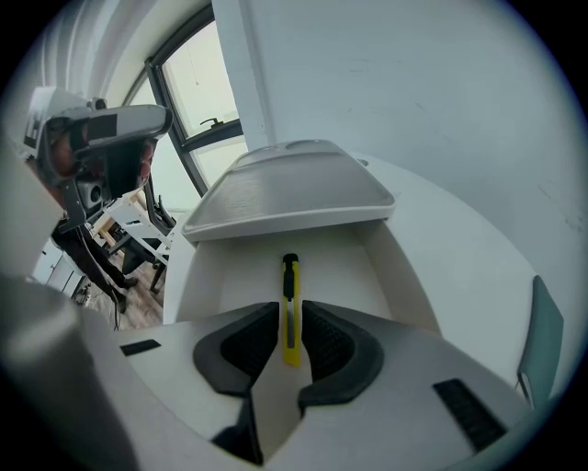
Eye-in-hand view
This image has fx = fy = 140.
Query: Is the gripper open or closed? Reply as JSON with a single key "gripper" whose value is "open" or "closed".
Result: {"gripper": "open"}
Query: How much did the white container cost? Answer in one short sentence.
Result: The photo doesn't show what the container cost.
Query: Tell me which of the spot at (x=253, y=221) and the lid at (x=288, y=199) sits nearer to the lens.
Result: The spot at (x=253, y=221)
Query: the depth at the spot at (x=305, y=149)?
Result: 8.8 inches
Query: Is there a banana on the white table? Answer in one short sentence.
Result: No, there is no banana on the table.
